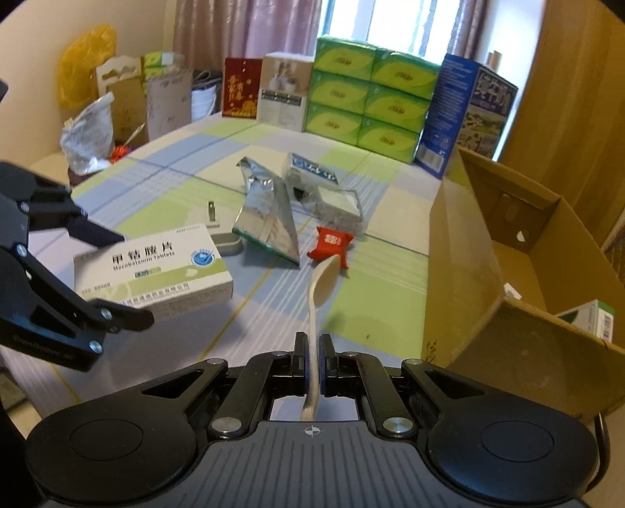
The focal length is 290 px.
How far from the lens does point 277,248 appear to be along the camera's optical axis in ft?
1.002

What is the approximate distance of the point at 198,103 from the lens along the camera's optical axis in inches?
51.51

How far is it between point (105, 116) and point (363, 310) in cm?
124.9

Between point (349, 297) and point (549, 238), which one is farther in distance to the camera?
point (549, 238)

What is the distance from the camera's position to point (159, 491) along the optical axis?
3.4cm

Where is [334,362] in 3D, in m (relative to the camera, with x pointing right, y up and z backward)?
(0.008, -0.032, -0.100)

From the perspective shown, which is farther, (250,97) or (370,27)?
(370,27)

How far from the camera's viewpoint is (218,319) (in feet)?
0.827

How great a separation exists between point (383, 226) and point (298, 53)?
1.403 metres

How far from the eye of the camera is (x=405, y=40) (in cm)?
217.8

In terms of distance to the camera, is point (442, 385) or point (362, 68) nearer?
point (442, 385)

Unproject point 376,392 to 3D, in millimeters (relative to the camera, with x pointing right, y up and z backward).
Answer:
(17, -32, -70)

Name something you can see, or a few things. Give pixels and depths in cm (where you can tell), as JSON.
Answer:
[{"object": "open cardboard box", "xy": [508, 266], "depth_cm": 38.6}, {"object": "table", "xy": [188, 172], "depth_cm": 44.4}, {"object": "white plastic spoon", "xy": [322, 281]}, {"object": "green-and-white carton", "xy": [590, 319]}]

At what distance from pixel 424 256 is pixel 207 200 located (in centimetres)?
30.9

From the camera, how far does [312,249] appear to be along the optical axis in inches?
13.70

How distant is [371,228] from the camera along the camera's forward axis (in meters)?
0.398

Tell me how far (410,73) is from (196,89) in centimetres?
124.5

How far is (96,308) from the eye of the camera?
127 mm
